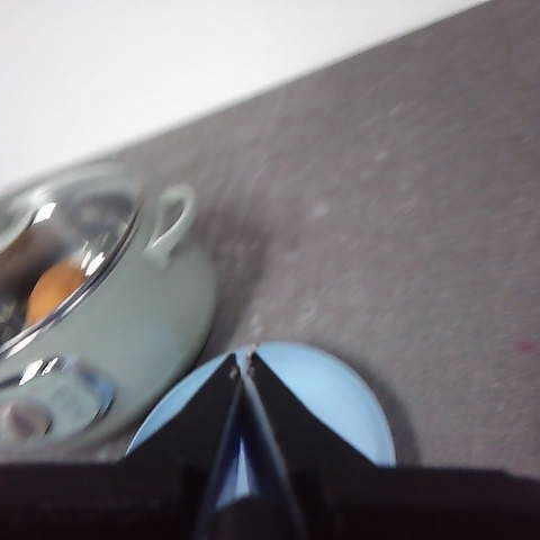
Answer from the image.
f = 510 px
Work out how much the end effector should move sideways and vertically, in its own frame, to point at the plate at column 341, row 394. The in-plane displacement from the gripper axis to the plate at column 341, row 394 amounts to 6.7 cm to the right and 13.2 cm down.
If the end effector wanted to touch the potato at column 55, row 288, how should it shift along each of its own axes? Shift 16.0 cm to the left, 10.2 cm down and 28.6 cm forward.
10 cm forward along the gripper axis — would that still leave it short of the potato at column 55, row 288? yes
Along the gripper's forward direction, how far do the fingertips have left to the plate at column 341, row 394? 17.4 cm more.
